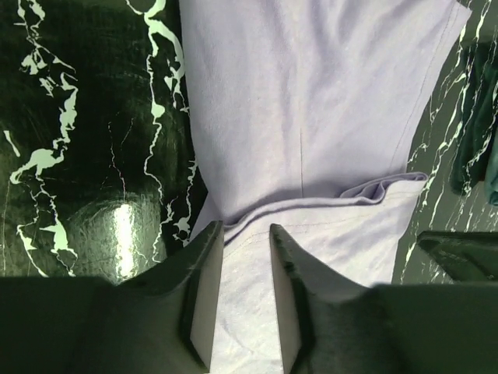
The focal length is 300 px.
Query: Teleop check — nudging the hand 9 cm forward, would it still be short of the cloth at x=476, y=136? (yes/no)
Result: Yes.
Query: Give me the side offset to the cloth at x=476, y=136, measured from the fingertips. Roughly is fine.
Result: 30 cm right.
